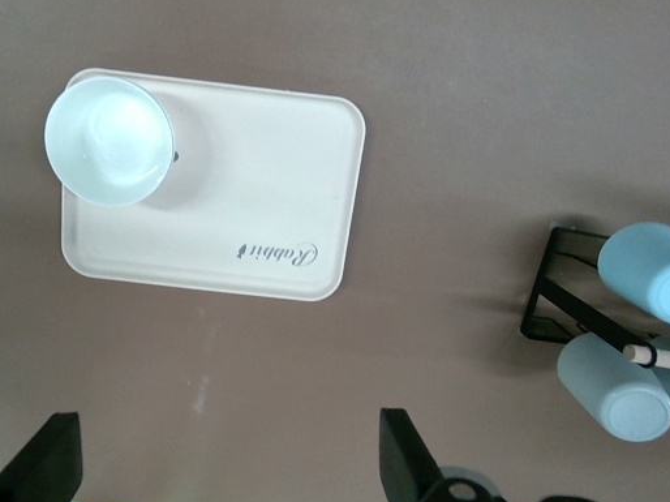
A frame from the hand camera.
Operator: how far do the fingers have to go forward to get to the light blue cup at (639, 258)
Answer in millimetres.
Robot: 261
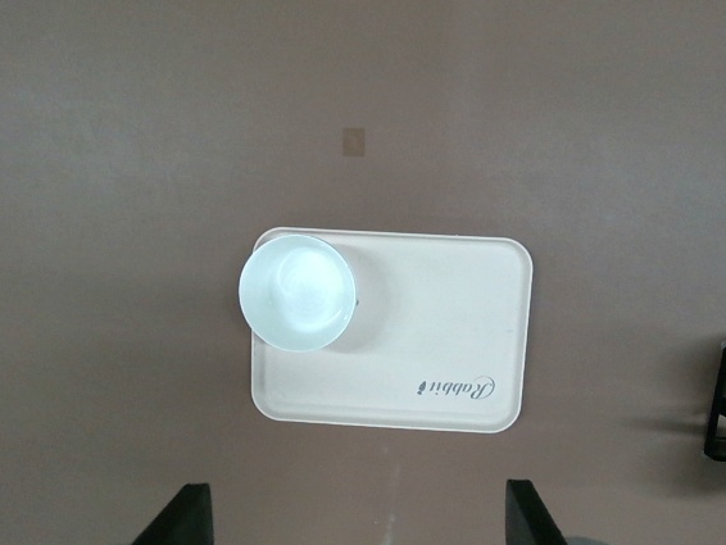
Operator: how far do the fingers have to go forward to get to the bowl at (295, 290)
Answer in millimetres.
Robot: 385
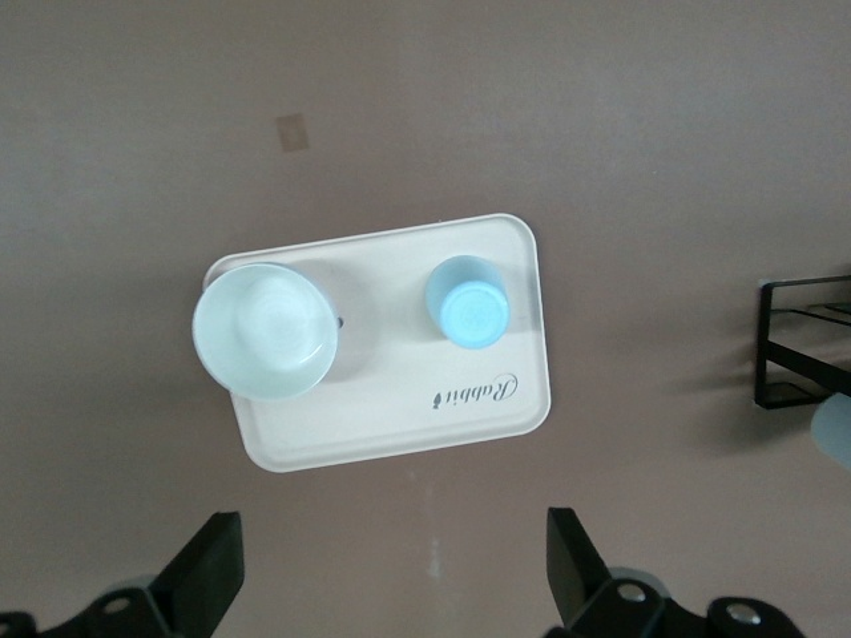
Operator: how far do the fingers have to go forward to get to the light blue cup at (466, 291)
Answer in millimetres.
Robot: 243
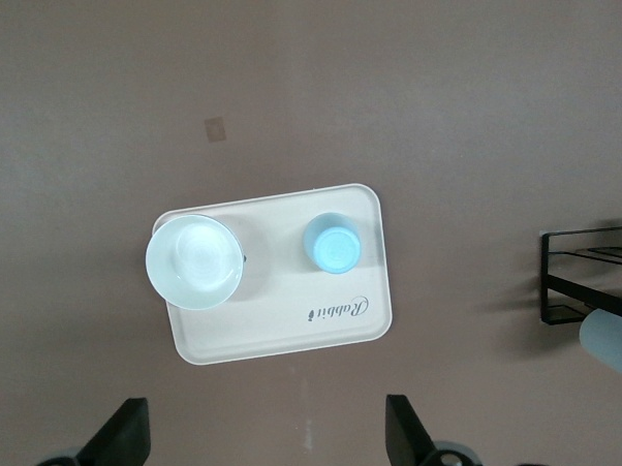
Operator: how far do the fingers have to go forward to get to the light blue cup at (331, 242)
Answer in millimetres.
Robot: 300
